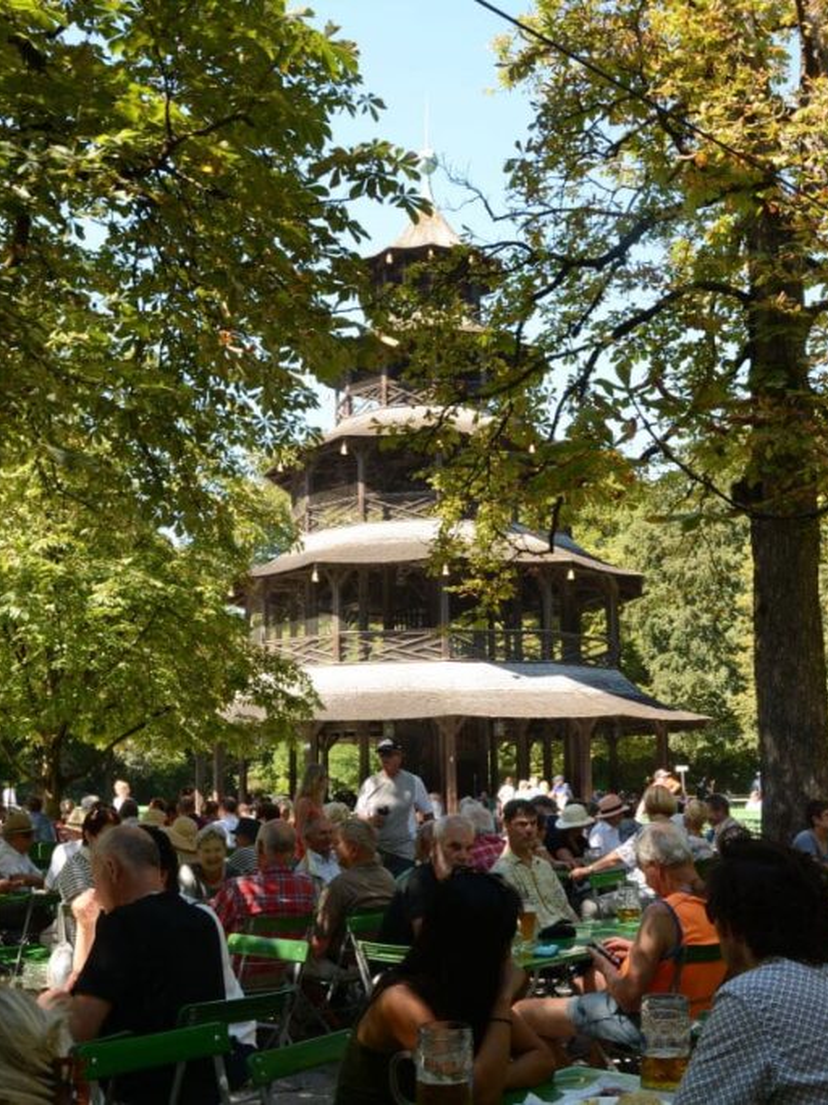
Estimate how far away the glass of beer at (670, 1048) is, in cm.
403.1
